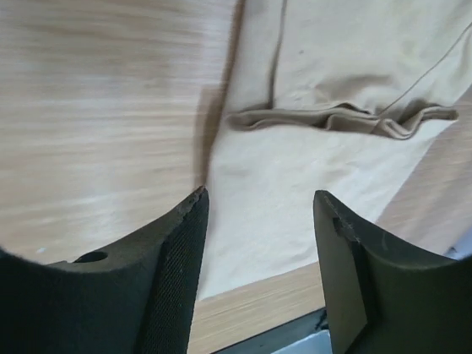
Along the gripper's forward direction, how far do the fingertips have left to the tan cloth located at 363,41?
about 10.7 cm
Which way should I jog the tool to line it up with the tan cloth located at 363,41, left or right?
right
